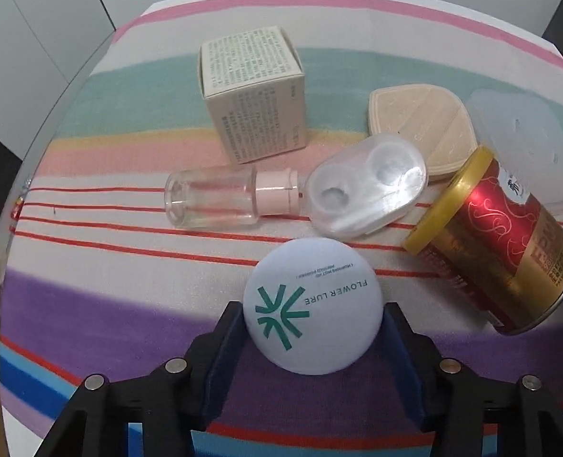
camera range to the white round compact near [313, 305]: 111 mm.
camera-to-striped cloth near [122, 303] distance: 135 mm.
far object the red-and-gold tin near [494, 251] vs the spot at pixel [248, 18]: The spot at pixel [248, 18].
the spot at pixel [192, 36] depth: 215 mm.
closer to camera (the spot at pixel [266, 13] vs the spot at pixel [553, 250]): The spot at pixel [553, 250].
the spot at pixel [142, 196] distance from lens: 156 mm.
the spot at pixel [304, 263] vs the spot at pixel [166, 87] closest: The spot at pixel [304, 263].
